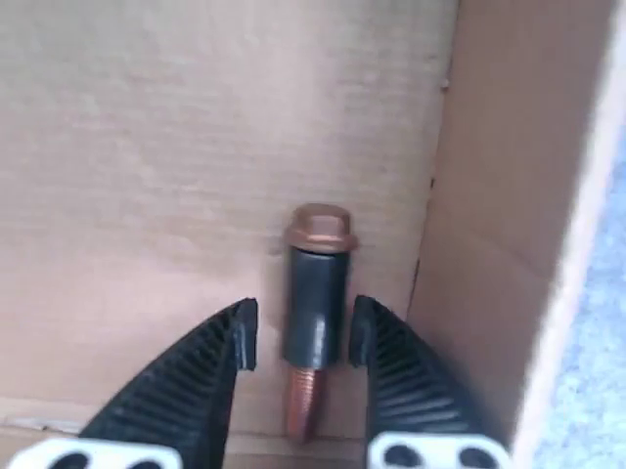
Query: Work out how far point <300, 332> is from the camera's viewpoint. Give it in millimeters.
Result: approx. 135 mm
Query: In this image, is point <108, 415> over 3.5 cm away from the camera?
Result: yes
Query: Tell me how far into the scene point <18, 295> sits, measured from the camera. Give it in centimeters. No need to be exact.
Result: approx. 14 cm
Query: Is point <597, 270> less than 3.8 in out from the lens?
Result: no
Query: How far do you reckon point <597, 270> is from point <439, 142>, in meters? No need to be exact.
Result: approx. 0.06 m
